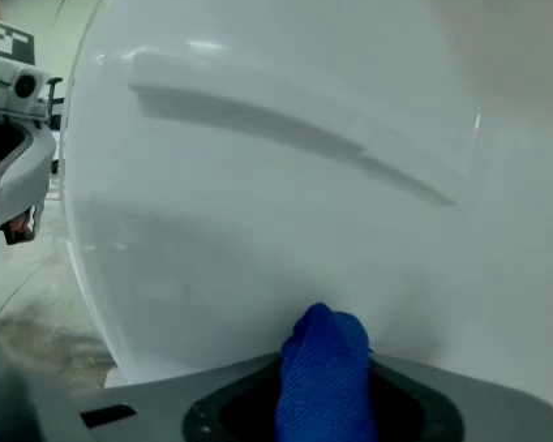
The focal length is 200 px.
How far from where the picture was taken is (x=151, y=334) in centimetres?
6.9

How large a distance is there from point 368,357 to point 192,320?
0.082 meters

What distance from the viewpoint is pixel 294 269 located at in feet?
0.229

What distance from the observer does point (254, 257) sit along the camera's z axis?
0.067m

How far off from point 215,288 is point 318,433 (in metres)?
0.069

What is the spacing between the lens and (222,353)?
0.240 ft

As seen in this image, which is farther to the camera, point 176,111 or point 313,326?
point 313,326

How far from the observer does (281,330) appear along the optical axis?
7.3 cm

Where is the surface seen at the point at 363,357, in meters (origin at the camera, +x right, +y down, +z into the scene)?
(0.039, 0.063, 0.071)

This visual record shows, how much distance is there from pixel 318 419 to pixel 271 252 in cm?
6.9

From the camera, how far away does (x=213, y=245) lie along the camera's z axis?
0.065 m

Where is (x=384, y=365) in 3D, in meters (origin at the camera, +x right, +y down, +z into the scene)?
(0.047, 0.066, 0.065)

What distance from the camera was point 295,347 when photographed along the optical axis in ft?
0.253

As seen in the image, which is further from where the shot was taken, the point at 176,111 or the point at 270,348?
the point at 270,348

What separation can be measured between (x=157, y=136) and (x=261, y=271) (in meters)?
0.055

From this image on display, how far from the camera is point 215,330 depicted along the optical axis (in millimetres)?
71

